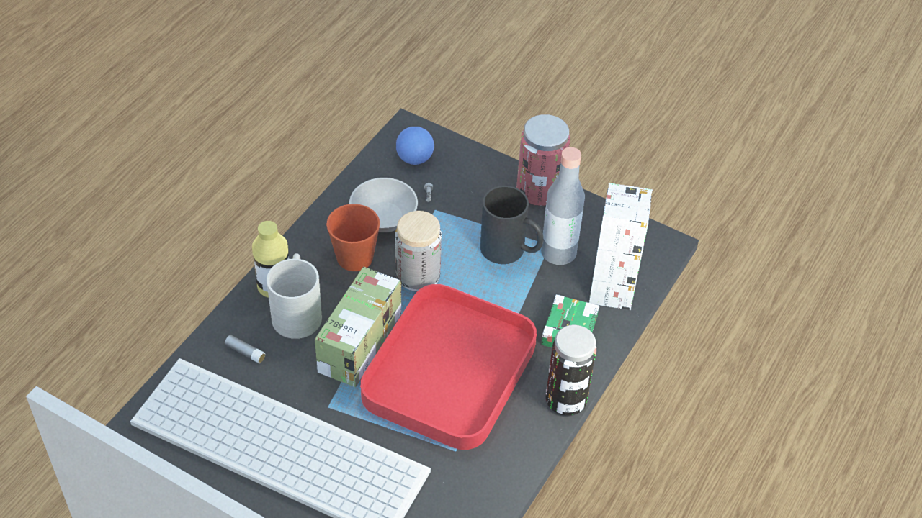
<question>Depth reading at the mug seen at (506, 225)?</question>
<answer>~217 centimeters</answer>
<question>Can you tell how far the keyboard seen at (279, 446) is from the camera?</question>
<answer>~198 centimeters</answer>
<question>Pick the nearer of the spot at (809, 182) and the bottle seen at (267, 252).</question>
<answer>The bottle seen at (267, 252)</answer>
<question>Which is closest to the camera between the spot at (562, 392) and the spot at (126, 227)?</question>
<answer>The spot at (562, 392)</answer>
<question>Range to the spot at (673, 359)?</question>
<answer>~303 centimeters</answer>
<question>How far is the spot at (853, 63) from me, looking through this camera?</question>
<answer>~370 centimeters</answer>
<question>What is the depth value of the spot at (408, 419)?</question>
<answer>~201 centimeters</answer>
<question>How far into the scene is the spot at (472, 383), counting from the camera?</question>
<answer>~208 centimeters</answer>
